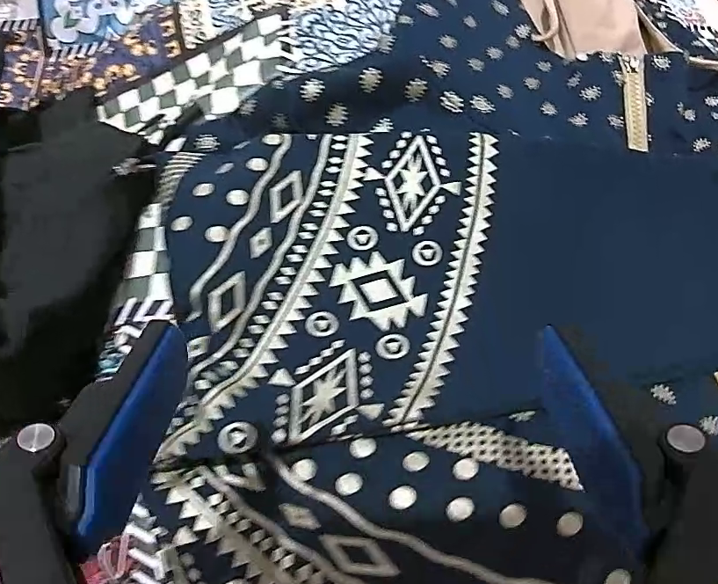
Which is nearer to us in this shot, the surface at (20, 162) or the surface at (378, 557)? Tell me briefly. It looks like the surface at (378, 557) is nearer.
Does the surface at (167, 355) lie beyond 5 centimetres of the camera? Yes.
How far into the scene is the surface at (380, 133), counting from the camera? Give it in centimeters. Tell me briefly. About 25.2 centimetres.
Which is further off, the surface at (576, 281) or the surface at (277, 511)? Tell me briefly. The surface at (576, 281) is deeper.
